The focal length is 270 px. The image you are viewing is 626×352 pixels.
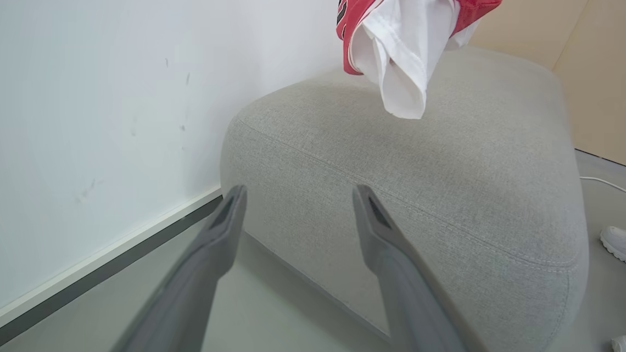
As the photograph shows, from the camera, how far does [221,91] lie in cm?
56.3

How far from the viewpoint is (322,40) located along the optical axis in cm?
77.1

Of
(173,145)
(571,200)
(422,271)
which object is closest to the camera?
(422,271)

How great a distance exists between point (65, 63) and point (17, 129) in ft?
0.354

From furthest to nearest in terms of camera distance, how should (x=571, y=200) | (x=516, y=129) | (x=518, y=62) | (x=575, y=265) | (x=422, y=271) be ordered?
(x=518, y=62) → (x=516, y=129) → (x=571, y=200) → (x=575, y=265) → (x=422, y=271)

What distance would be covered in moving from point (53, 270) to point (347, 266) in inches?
19.85

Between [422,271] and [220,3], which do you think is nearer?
[422,271]

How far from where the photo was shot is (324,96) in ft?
1.552

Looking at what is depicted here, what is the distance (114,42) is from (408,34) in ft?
1.329

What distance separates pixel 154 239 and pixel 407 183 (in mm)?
534

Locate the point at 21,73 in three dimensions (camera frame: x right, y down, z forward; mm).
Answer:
(-367, -130, 298)

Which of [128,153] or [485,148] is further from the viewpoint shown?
[128,153]

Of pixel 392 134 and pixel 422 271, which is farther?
pixel 392 134

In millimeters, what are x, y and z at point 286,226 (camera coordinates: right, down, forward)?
(-41, 80, 418)

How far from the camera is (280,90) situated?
0.507 metres

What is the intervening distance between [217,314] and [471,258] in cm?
43.8

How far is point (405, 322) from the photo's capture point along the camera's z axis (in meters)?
0.068

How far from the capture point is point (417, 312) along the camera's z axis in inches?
2.62

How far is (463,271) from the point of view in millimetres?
295

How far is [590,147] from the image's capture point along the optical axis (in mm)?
1172

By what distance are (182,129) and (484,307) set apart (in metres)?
0.563

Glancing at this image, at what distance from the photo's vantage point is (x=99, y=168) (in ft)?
1.377

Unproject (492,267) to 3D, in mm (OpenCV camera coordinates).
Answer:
(194, 99, 285)
